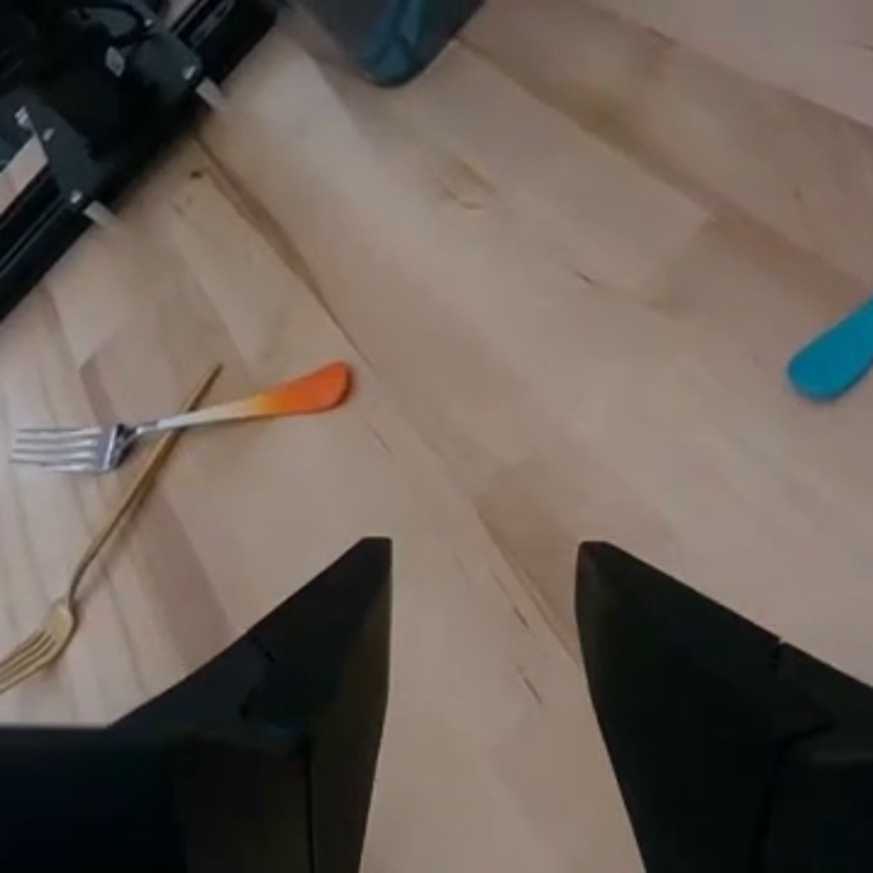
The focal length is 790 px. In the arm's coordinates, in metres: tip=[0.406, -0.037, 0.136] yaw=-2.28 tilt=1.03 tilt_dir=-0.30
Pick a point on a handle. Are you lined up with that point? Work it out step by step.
Handle: at (830, 364)
Spot straight below the gripper: (756, 747)
Error right in the image ≈ 0.046 m
Error up in the image ≈ 0.103 m
Image right, in the arm's axes = (cos(yaw), sin(yaw)) = (cos(-2.28), sin(-2.28)) = (-0.651, -0.759)
Image up, in the arm's axes = (-sin(yaw), cos(yaw)) = (0.759, -0.651)
Move = error right × image right + error up × image up = 0.046 × (-0.651, -0.759) + 0.103 × (0.759, -0.651) = (0.048, -0.102) m
New position = tip + move = (0.406, -0.037) + (0.048, -0.102) = (0.454, -0.139) m
Distance to move = √(0.048² + (-0.102)²) = 0.113 m
Lined up (within 0.02 m)? 0.113 ≥ 0.02, so no
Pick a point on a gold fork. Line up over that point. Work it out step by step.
Gold fork: at (35, 654)
Spot straight below the gripper: (756, 747)
Error right in the image ≈ -0.312 m
Error up in the image ≈ 0.071 m
Image right, in the arm's axes = (cos(yaw), sin(yaw)) = (cos(-2.28), sin(-2.28)) = (-0.651, -0.759)
Image up, in the arm's axes = (-sin(yaw), cos(yaw)) = (0.759, -0.651)
Move = error right × image right + error up × image up = -0.312 × (-0.651, -0.759) + 0.071 × (0.759, -0.651) = (0.257, 0.191) m
New position = tip + move = (0.406, -0.037) + (0.257, 0.191) = (0.663, 0.154) m
Distance to move = √(0.257² + 0.191²) = 0.320 m
Lined up to begin with (within 0.02 m)? 0.320 ≥ 0.02, so no
